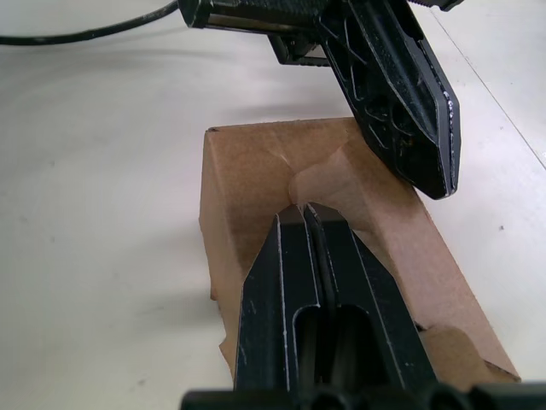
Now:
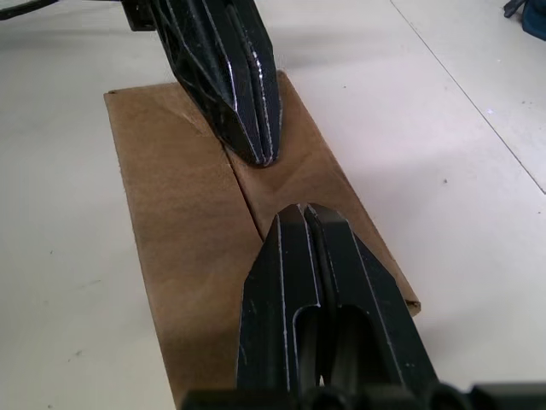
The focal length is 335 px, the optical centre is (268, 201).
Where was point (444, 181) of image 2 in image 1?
[501, 227]
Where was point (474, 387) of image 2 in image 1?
on the gripper
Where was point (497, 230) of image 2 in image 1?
out of view
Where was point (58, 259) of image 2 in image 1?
[129, 283]
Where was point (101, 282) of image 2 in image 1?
[170, 310]
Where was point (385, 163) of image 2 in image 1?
[441, 204]
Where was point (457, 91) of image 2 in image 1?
[513, 132]
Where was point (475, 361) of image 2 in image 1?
out of view
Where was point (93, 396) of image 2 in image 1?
out of view
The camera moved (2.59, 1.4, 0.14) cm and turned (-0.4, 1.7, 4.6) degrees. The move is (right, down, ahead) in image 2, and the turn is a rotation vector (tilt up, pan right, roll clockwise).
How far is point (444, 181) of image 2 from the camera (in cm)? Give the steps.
Same point in image 1: (501, 227)
Lens distortion: too large to triangulate
Depth ≈ 18.7 cm
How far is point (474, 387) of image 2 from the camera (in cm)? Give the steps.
Same point in image 1: it moves with the camera, so can't triangulate
Depth ≈ 4.9 cm
